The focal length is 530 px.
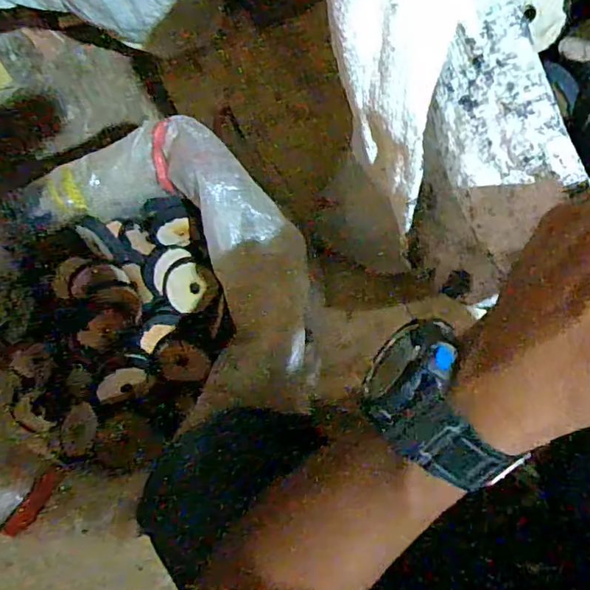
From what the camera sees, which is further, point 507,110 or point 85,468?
point 85,468

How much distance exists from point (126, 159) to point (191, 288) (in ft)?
0.402

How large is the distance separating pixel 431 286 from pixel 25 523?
0.352 m

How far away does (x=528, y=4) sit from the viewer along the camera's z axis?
0.325 m

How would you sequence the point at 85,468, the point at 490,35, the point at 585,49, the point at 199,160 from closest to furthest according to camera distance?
1. the point at 490,35
2. the point at 585,49
3. the point at 199,160
4. the point at 85,468

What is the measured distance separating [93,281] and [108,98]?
38.1 centimetres

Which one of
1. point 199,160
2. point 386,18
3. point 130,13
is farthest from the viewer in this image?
point 130,13

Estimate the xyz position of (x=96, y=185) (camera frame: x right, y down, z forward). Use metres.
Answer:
(-0.168, -0.093, 0.456)

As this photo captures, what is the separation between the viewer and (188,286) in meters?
0.491

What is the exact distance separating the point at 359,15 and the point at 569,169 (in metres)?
0.112

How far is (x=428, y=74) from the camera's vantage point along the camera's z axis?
23.4cm

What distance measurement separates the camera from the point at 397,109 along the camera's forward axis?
0.239m

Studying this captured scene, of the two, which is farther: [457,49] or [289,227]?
[289,227]

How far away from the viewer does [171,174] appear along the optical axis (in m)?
0.444

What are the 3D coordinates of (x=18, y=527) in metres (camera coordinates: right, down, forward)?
(-0.206, 0.172, 0.417)

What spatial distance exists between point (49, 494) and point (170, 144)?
29.6 centimetres

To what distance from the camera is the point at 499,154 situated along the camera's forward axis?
0.798 feet

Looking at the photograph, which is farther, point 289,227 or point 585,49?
point 289,227

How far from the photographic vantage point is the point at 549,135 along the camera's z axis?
229 millimetres

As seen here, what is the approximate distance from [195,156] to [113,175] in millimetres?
89

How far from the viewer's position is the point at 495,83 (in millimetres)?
243

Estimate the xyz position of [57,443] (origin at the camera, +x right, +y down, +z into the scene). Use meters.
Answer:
(-0.189, 0.118, 0.441)

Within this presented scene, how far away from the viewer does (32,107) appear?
760mm
